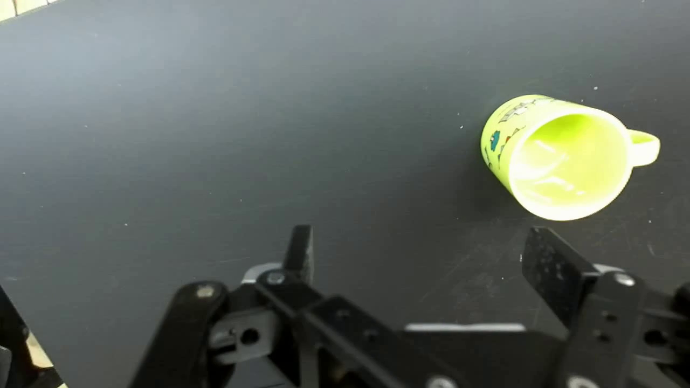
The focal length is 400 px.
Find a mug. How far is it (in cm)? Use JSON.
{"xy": [561, 151], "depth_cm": 35.4}
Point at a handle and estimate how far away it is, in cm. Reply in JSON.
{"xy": [645, 141], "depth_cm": 31.4}
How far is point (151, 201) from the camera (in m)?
0.432
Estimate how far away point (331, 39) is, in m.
0.361
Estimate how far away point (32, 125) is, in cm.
41.2
